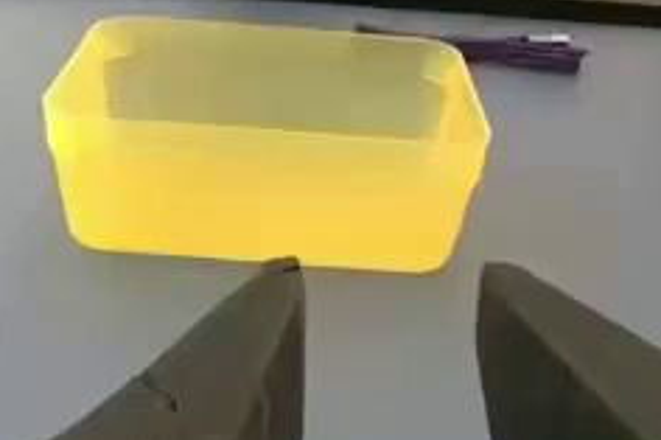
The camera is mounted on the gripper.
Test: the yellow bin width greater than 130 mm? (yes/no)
Yes

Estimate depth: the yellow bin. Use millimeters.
That's 383 mm.

